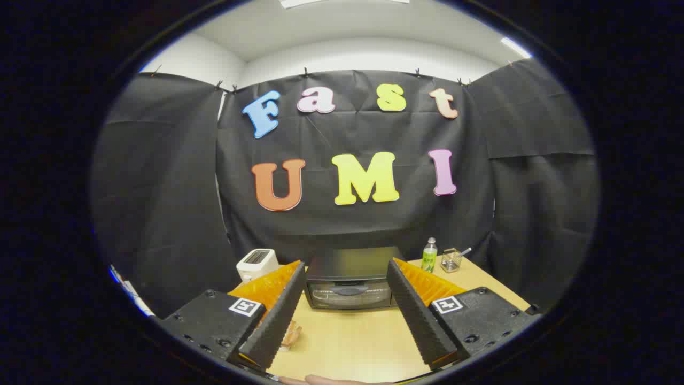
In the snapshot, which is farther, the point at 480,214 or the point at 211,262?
the point at 480,214

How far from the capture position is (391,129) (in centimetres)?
94.7

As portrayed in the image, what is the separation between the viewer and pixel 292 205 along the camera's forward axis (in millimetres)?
906

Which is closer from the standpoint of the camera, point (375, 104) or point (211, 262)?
point (211, 262)

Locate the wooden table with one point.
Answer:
[347,342]

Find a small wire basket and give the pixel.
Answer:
[452, 260]

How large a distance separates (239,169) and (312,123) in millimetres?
555

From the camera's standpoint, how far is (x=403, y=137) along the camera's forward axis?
0.94 meters

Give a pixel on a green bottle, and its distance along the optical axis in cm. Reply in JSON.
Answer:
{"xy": [429, 255], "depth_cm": 61.6}

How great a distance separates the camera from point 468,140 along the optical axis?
891 mm

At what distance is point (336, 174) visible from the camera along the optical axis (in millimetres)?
929

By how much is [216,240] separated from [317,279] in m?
0.81

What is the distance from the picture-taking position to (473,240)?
0.88 metres

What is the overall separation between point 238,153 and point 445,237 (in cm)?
142.6

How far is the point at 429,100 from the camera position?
3.070ft

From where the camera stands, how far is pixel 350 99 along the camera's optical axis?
94.8 centimetres

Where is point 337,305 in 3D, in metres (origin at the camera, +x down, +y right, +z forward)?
(0.404, -0.030, 0.444)

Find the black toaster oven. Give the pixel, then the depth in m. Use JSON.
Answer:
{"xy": [350, 278], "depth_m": 0.438}

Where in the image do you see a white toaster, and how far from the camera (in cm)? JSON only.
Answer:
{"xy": [256, 262], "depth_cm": 57.4}

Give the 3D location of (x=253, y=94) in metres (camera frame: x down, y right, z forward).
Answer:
(-0.879, -0.708, 0.933)

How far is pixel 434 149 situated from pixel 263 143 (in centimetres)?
104.9
